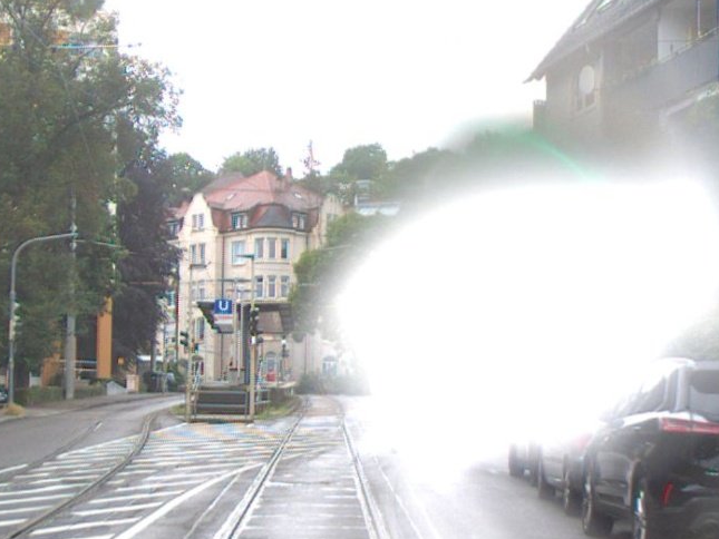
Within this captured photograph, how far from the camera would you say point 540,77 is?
6077 centimetres

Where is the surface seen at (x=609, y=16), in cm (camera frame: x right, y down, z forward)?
(766, -740, 5565)

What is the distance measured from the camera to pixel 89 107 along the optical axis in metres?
74.5

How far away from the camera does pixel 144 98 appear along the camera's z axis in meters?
73.9

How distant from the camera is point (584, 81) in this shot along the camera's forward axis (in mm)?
55728

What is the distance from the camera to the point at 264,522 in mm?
18301

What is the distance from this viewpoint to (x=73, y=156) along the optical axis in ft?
256

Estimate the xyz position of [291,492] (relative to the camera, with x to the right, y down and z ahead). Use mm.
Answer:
(-875, 2731, 22928)

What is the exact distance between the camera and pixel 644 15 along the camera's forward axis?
53.1 m

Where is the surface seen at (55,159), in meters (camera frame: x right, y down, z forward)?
(-12.61, -4.34, 75.01)

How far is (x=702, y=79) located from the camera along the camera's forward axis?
49.2m

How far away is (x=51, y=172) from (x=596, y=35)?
27.9 metres

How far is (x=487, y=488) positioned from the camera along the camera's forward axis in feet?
80.6
